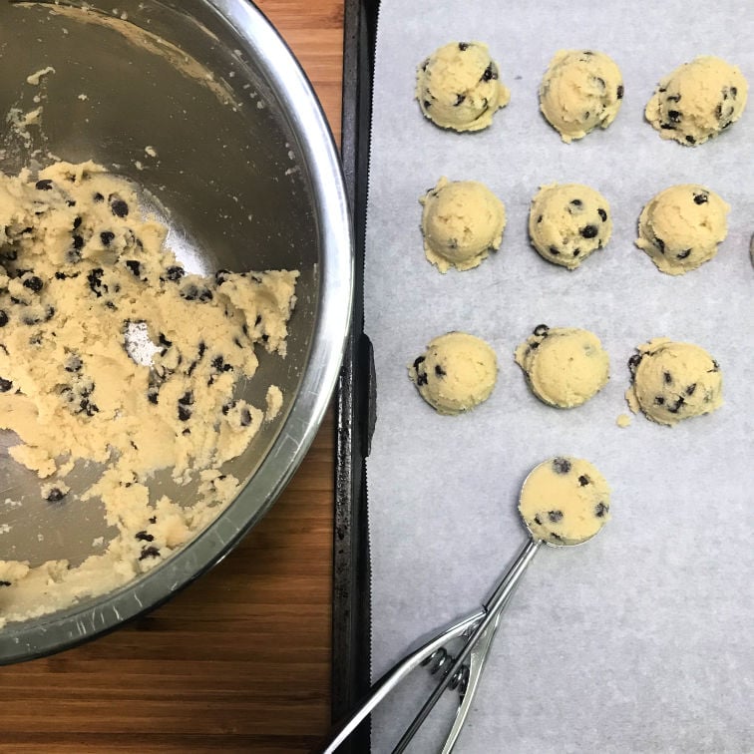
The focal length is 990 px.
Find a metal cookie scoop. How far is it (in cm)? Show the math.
Position in the image: (484, 623)
Edge pixels: (330, 753), (593, 468)
Apparent size = sqrt((593 - 330)**2 + (753 - 468)**2) = 388 px
True size ~ 15.4 cm
Depth = focal length * true size / apparent size = 990 * 15.4 / 388 = 39.3 cm
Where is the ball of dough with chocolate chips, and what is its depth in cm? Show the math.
Position in the image: (697, 101)
Edge pixels: (652, 126), (742, 75)
Apparent size = sqrt((742 - 652)**2 + (126 - 75)**2) = 103 px
True size ~ 4.2 cm
Depth = focal length * true size / apparent size = 990 * 4.2 / 103 = 40.4 cm
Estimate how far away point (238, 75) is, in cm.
33.5
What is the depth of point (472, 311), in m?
0.419
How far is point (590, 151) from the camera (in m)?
0.422
